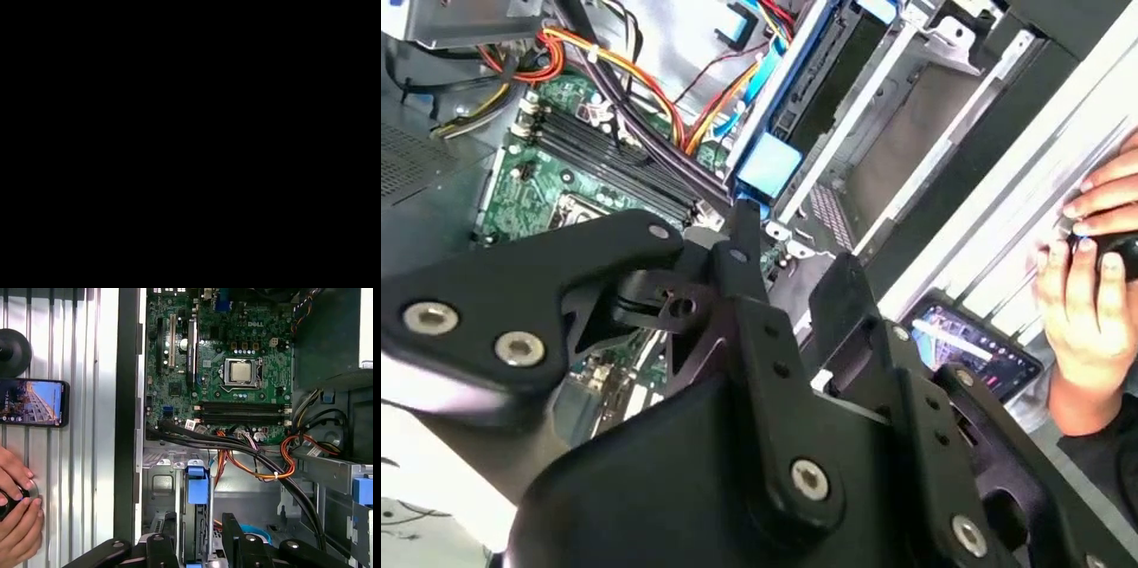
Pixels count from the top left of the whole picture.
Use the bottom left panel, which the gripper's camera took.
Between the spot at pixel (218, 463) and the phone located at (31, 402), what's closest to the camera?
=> the spot at pixel (218, 463)
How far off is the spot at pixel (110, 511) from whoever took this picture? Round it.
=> approximately 41 centimetres
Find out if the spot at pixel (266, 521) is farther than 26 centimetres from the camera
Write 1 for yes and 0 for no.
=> 1
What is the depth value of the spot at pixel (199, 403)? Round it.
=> approximately 39 centimetres
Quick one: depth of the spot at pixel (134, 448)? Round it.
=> approximately 23 centimetres
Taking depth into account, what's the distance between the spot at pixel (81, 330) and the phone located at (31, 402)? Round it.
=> approximately 15 centimetres
